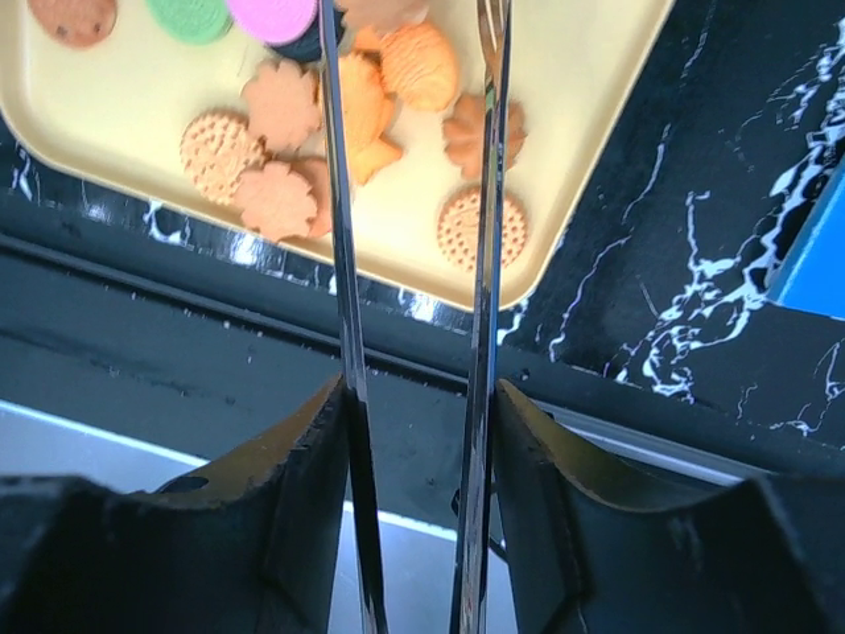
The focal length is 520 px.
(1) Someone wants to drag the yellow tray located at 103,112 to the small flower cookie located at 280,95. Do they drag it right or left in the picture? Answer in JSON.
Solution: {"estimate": "right"}
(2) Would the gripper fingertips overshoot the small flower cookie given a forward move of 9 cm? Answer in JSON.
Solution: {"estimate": false}
